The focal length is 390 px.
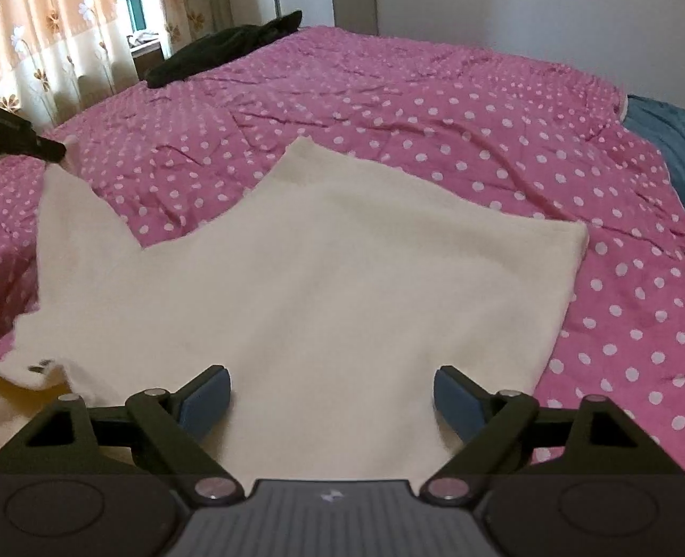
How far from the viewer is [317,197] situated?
0.327 metres

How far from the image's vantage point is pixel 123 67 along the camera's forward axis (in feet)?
5.475

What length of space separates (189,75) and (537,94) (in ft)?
3.283

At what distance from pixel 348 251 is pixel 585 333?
0.569 ft

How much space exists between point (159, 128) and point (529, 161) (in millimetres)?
479

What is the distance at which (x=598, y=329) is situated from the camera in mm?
226

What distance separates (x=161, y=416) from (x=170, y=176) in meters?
0.365

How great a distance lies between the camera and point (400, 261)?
0.264 metres

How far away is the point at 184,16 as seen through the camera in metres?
1.751

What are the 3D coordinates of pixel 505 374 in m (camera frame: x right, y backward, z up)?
(0.082, -0.182, -0.048)

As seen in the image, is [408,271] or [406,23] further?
[406,23]

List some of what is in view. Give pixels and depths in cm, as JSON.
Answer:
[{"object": "pink polka-dot bedspread", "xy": [438, 120], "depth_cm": 35.1}, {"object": "black garment", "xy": [224, 46], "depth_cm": 106.3}, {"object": "cream garment", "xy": [331, 270], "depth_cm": 25.6}]

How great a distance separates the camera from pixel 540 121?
13.33 inches

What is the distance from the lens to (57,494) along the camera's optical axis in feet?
0.143

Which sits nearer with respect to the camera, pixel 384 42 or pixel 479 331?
pixel 479 331

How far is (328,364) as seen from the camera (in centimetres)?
19.0

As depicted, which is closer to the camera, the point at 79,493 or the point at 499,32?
the point at 79,493

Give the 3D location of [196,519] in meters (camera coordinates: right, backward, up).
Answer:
(-0.021, -0.047, -0.035)
